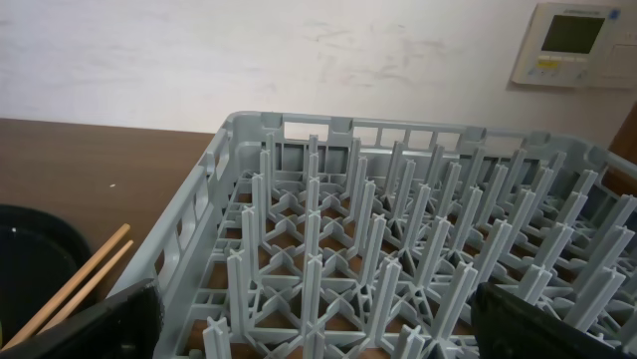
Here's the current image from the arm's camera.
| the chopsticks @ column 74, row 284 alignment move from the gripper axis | Left by 7.9 in, then down by 4.7 in. |
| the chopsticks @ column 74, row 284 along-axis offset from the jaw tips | 5.2 in. |
